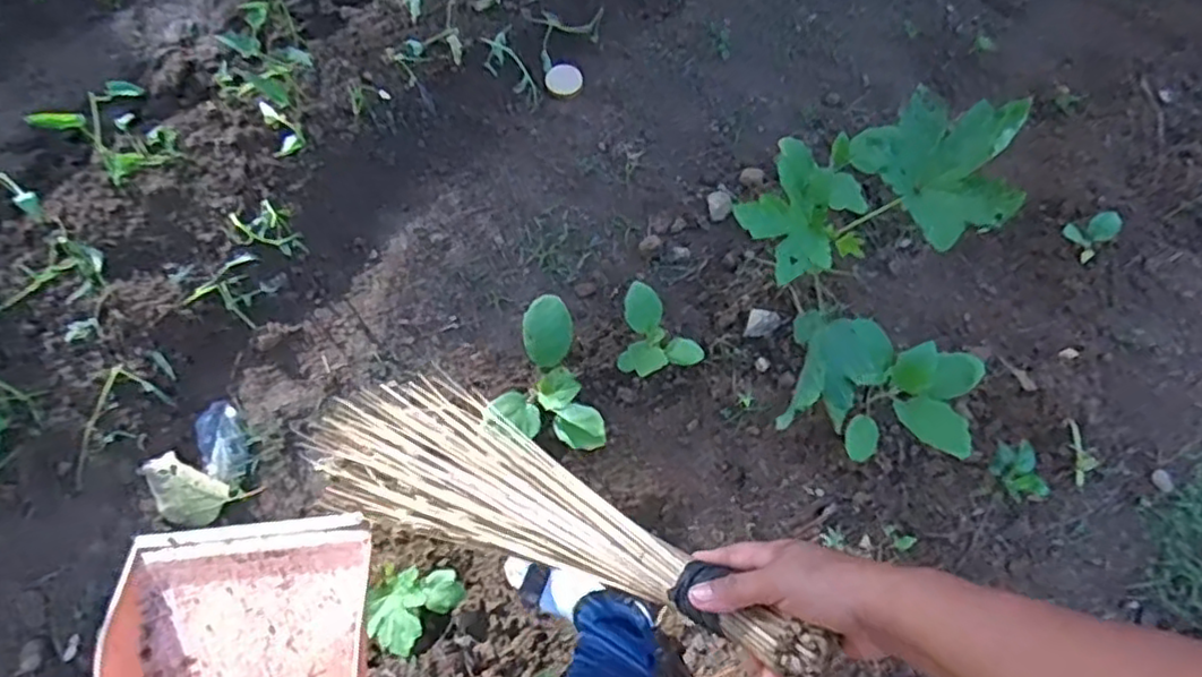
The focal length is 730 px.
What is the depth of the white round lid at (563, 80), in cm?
143.6
